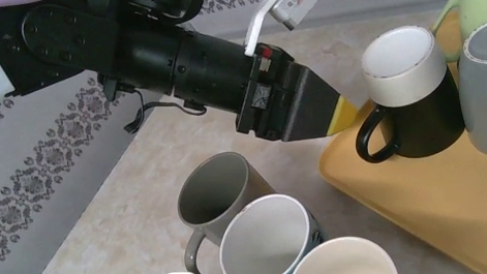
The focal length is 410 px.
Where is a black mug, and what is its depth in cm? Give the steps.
Pixel: (417, 113)
Edges: (397, 29), (413, 157)
Span in the image = sqrt((413 - 397)^2 + (157 - 29)^2) = 129 px
Physical span ≈ 12.4 cm
Depth = focal length * physical span / span in the image = 410 * 12.4 / 129 = 39.4 cm
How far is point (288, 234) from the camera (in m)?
0.370
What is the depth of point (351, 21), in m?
0.632
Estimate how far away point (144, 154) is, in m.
0.701
